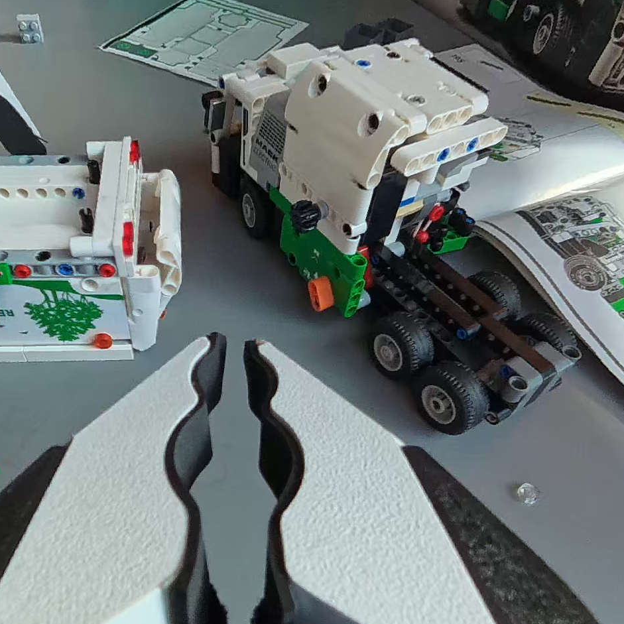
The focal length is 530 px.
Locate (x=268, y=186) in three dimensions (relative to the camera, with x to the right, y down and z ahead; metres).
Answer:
(-0.024, -0.058, 0.277)

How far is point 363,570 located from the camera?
0.227ft

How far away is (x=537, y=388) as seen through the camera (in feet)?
0.73

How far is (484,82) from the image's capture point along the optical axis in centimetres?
46.7

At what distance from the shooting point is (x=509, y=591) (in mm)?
69

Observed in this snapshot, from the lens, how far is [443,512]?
8.1 cm

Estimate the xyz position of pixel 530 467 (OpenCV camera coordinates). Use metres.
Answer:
(0.091, 0.069, 0.233)

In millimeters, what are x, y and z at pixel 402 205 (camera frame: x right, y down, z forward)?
(36, -41, 244)

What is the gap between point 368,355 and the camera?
0.26 meters

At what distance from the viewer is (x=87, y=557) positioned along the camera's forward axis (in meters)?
0.07

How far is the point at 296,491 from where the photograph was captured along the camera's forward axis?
3.26 inches

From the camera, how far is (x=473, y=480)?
8.80 inches
